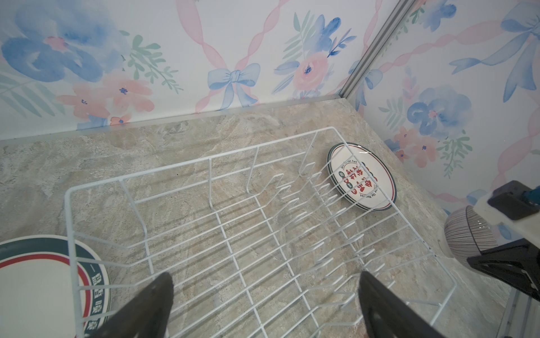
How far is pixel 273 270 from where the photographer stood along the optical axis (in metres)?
0.33

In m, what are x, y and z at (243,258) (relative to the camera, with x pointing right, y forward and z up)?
(-0.040, 0.333, -0.140)

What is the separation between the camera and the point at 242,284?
1.021ft

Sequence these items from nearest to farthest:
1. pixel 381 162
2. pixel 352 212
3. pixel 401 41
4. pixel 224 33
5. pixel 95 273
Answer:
pixel 95 273 < pixel 224 33 < pixel 352 212 < pixel 381 162 < pixel 401 41

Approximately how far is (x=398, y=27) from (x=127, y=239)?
88.0cm

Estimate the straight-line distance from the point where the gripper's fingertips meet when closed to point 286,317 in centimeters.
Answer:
27.2

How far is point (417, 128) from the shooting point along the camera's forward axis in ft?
2.05

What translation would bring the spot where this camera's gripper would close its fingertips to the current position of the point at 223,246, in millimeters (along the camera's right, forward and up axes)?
(-73, 239, -69)

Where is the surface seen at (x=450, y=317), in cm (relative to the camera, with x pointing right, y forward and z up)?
(38.9, 39.7, -28.1)

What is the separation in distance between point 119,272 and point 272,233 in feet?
0.78

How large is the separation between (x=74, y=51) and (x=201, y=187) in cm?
27.6

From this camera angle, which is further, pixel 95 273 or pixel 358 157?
pixel 358 157

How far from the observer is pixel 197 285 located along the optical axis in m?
0.29

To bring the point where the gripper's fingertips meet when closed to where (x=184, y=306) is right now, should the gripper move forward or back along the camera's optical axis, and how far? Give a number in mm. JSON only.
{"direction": "forward", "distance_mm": 180}

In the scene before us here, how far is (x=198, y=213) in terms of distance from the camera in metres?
0.35

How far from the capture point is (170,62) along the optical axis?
0.38m

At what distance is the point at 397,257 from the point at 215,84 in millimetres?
575

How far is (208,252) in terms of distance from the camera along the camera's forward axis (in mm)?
321

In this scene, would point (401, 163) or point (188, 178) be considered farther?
point (401, 163)

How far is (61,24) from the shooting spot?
26.6cm

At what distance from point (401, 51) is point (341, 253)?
63.0cm

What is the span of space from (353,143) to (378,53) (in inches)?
13.78

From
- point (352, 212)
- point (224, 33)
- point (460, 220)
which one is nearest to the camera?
point (460, 220)

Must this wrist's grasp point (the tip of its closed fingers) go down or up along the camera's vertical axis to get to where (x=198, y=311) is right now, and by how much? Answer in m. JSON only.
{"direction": "down", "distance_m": 0.137}

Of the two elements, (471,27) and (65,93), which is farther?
(471,27)

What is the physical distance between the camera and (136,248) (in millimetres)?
293

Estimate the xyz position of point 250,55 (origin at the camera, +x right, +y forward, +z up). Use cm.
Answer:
(-3.7, 45.4, 26.4)
